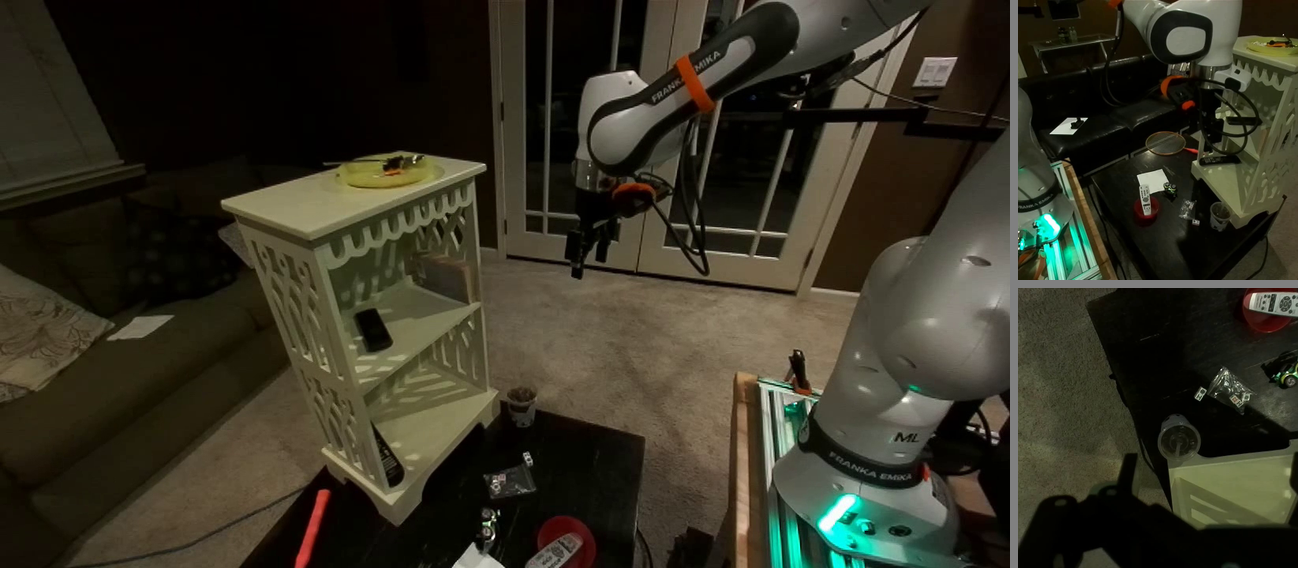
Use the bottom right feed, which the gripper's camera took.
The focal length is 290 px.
- Find the distance between the dark bench located at x=1161, y=347 and the camera. [inches] Answer in a sentence.
- The picture puts the dark bench located at x=1161, y=347 at a depth of 27.0 in.
- How far is point x=1072, y=393 from where the picture was taken in inches? Answer in a sentence.
- As far as I can tell, point x=1072, y=393 is 45.4 in from the camera.
- I'd like the distance from the camera to point x=1200, y=317. [inches] Answer in a sentence.
- The distance between the lens and point x=1200, y=317 is 26.2 in.
- please estimate depth for point x=1180, y=370
[inches] Answer in a sentence.
- Looking through the camera, point x=1180, y=370 is about 27.8 in away.
- is point x=1077, y=432 further away than 20 in from cam
Return a boolean.
- True
